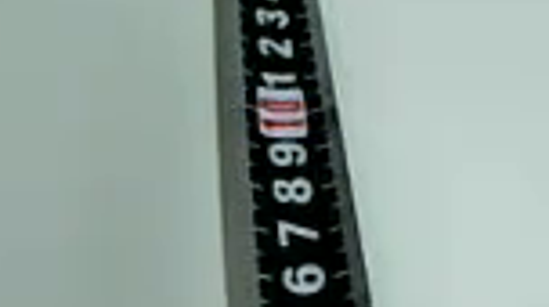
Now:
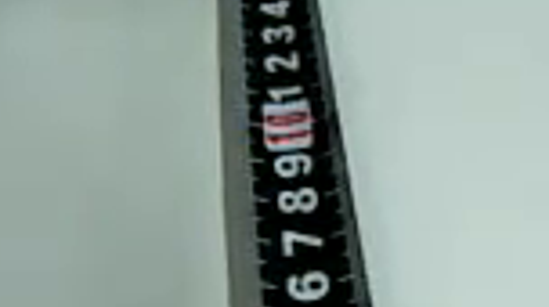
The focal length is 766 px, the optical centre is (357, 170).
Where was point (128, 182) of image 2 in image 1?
[140, 37]
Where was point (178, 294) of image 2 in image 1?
[190, 125]
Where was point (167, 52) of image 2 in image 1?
out of view
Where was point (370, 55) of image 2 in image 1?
out of view
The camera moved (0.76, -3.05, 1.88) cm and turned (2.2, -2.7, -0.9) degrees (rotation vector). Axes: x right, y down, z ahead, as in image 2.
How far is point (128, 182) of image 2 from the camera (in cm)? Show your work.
Match in image 1: (140, 37)
Lens distortion: too large to triangulate
Estimated depth ≈ 17.4 cm
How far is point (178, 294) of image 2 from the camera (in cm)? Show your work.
Match in image 1: (190, 125)
Lens distortion: small
With the camera's turn undone = (190, 125) rotated by (-2.2, 2.7, 0.9) degrees = (228, 152)
Parallax in y = 152 - 294 = -142 px
Pixels from centre = 152 - 170 = -18 px
Depth = (focal length × move down - pixels from centre × move ahead) / parallax = (766 × (-3.05) - (-18) × 1.88) / (-142) = (-2336.3 - (-33.84)) / (-142) = -2302.46 / (-142) = 16.2 cm
